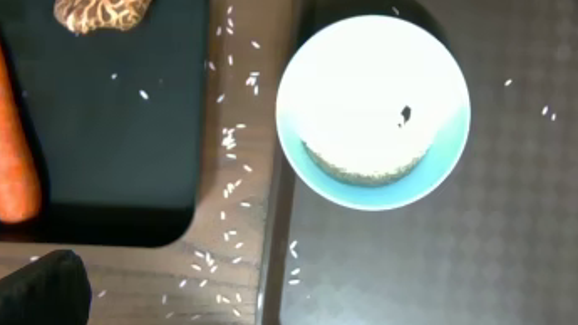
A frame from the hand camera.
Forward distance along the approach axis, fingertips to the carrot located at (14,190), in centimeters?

20.8 centimeters

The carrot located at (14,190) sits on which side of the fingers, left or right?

Left

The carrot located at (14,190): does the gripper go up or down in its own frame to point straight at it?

Down

